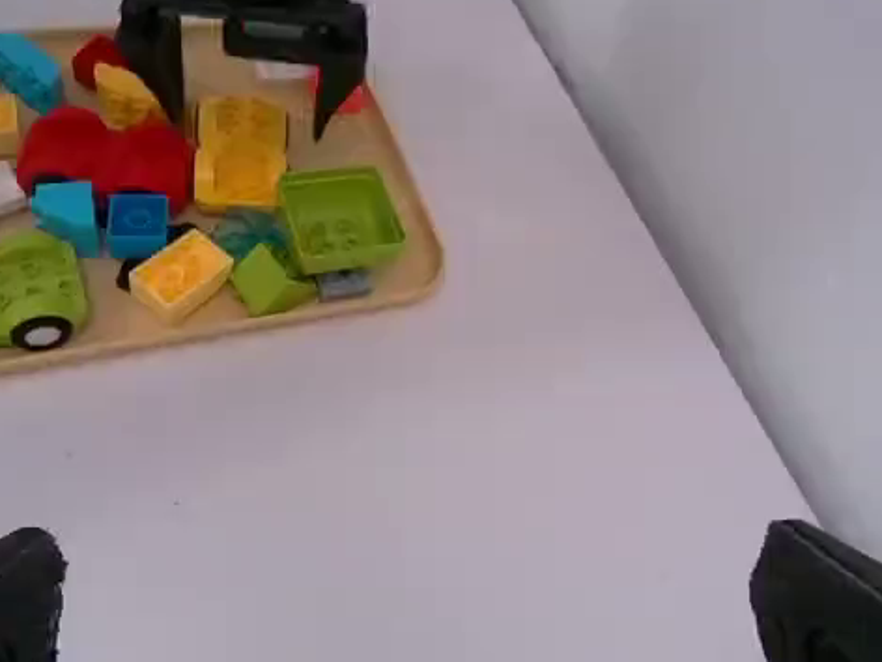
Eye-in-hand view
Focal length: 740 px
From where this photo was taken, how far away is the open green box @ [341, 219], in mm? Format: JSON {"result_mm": 443}
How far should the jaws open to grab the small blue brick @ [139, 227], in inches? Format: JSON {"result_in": 1.4}
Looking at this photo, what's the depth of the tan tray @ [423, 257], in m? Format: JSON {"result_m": 0.475}
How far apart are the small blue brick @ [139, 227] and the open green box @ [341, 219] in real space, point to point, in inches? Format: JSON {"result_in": 4.6}
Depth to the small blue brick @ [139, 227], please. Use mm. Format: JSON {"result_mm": 417}
